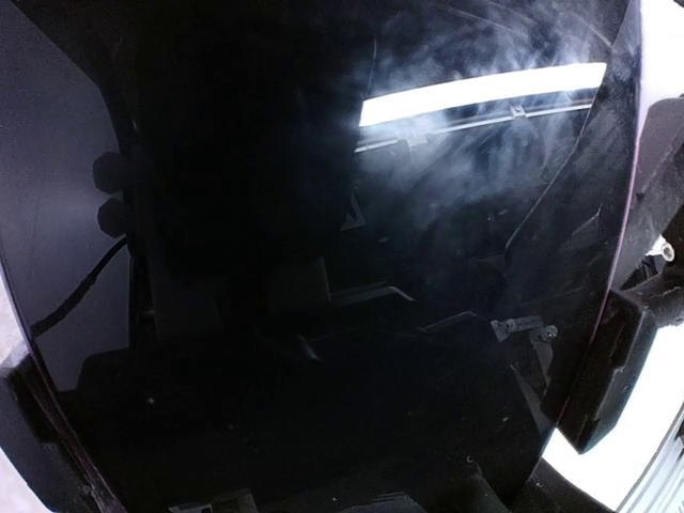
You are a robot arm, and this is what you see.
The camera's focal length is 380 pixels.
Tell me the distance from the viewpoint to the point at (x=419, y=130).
0.04 m
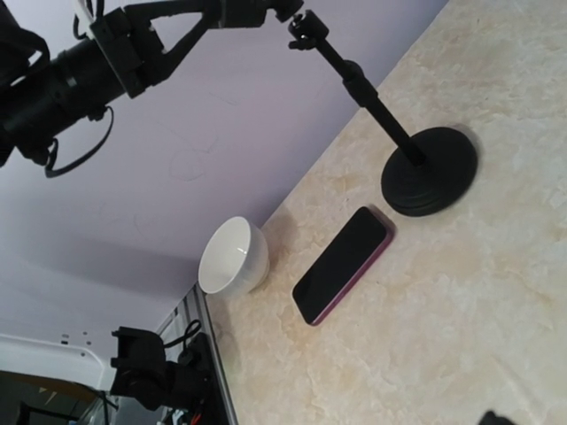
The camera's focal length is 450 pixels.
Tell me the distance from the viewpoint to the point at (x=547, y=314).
0.32 m
